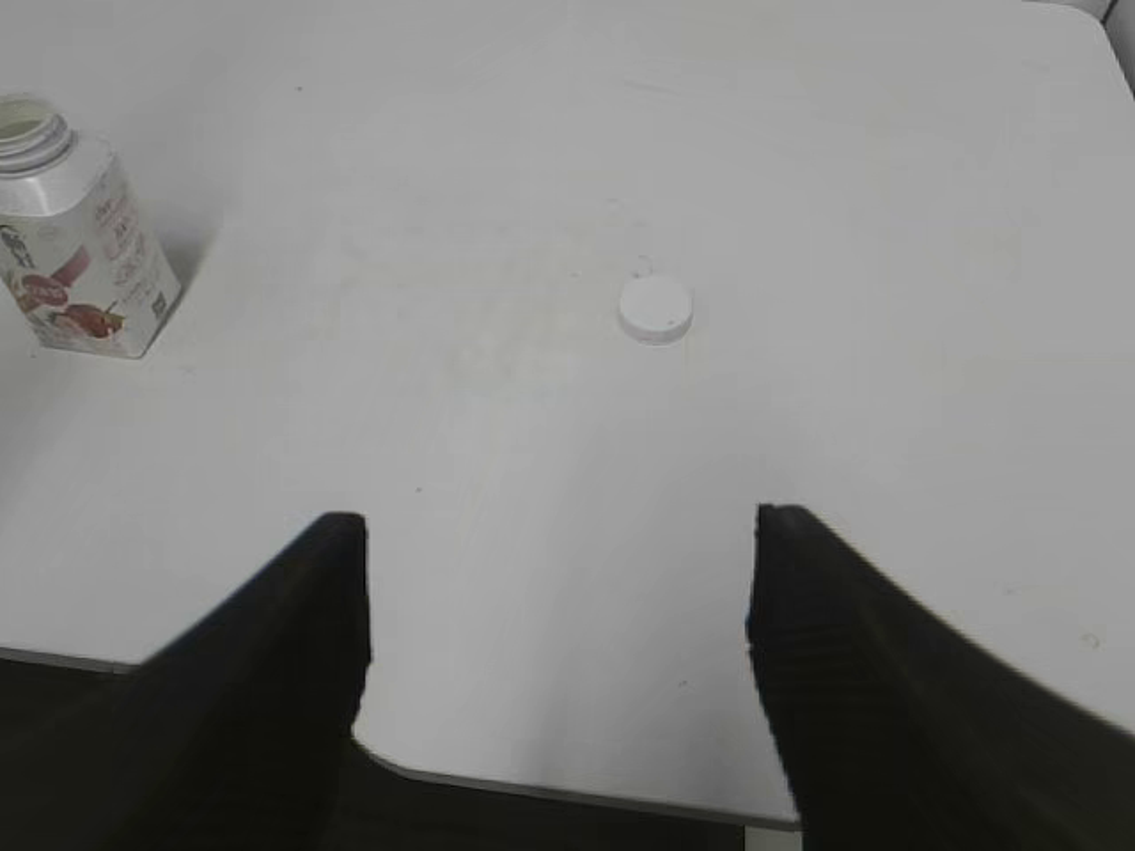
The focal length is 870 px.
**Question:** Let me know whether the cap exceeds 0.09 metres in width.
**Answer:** Nope.

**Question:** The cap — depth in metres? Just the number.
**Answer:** 0.46

